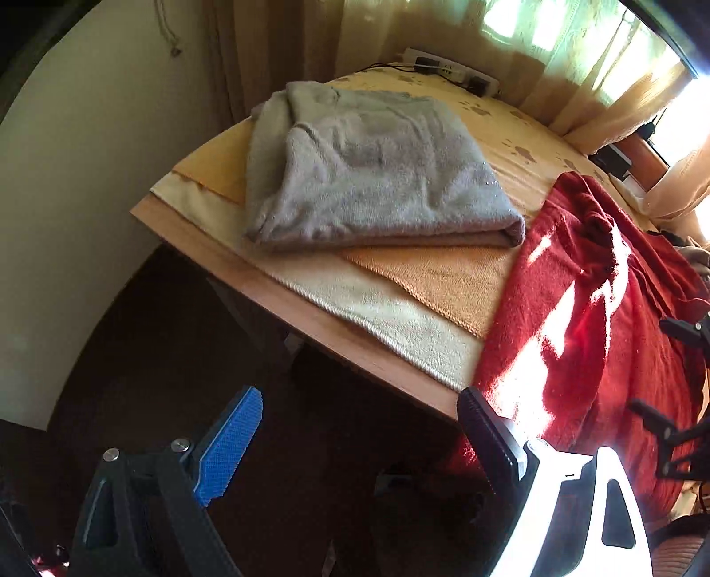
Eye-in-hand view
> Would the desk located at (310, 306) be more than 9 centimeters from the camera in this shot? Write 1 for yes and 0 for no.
1
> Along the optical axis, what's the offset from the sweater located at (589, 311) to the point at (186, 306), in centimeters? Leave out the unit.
69.1
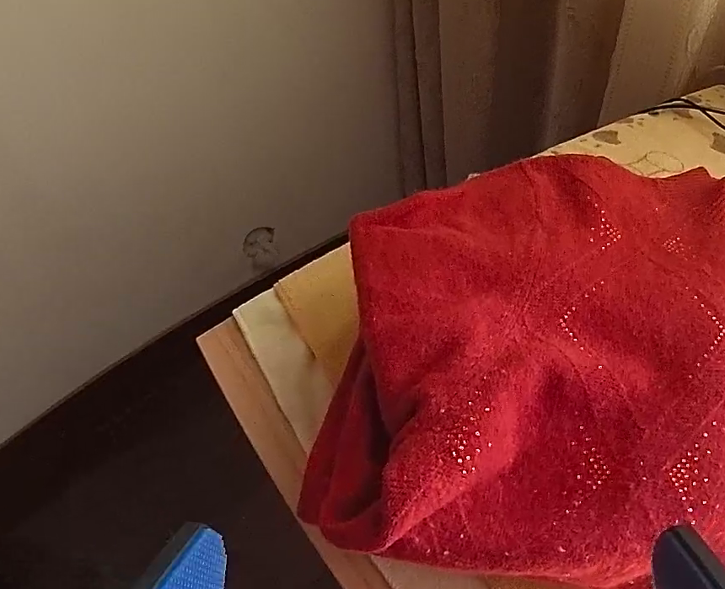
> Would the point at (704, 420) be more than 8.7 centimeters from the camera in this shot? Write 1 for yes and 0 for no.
1
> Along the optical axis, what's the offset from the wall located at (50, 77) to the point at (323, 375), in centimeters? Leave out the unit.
-35.1
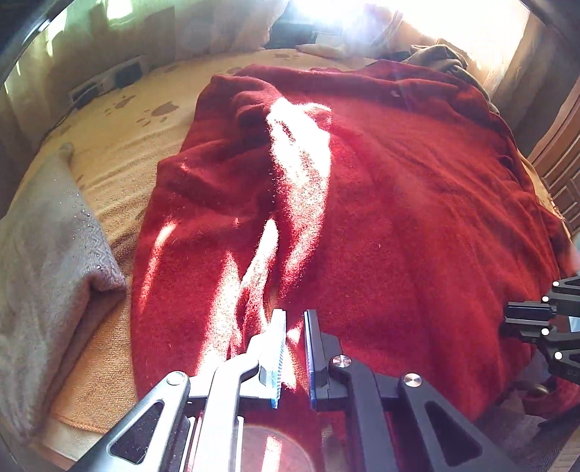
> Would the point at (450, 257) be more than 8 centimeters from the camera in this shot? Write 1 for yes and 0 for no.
1
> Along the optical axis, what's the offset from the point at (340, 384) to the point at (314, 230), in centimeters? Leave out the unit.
5.8
